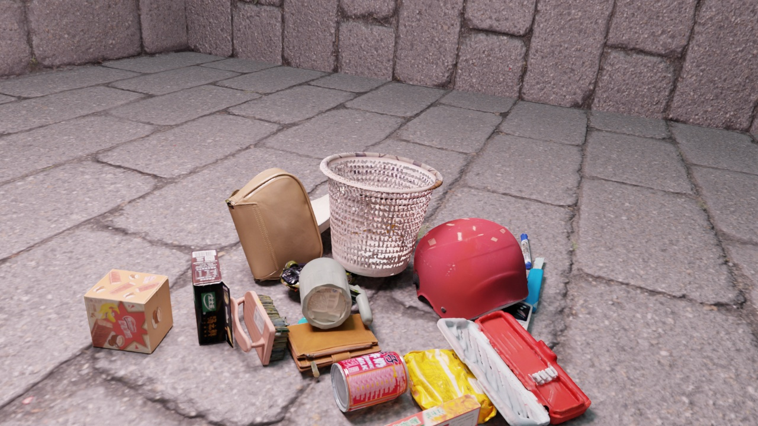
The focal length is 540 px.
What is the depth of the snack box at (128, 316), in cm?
82.9
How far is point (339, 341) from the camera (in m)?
0.824
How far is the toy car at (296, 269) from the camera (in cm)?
100.3
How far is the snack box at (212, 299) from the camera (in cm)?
85.5
